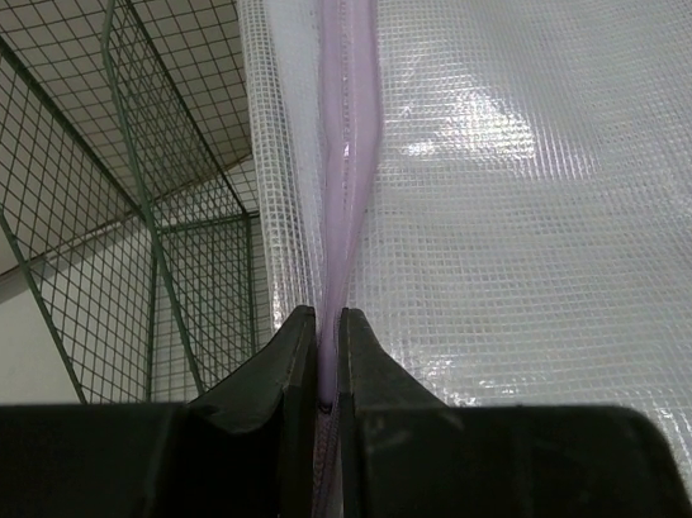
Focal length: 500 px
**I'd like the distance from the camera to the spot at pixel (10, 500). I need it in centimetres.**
around 3.0 cm

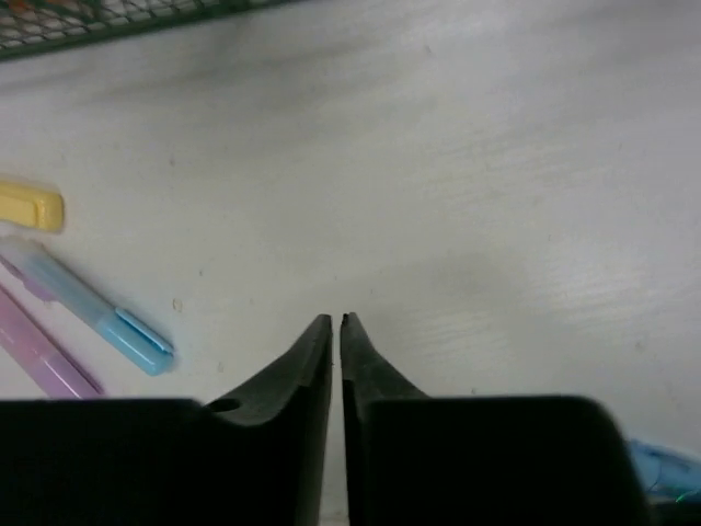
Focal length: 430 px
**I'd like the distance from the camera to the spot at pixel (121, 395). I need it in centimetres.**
around 27.8 cm

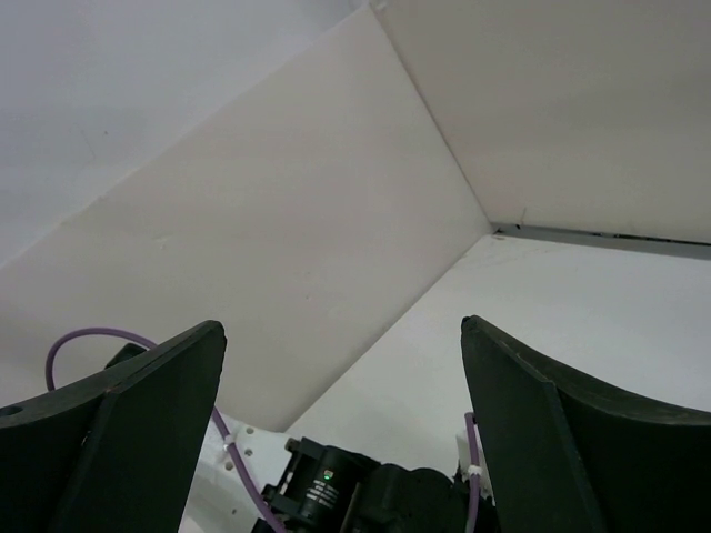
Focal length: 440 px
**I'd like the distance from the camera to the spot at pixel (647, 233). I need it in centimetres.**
around 76.9 cm

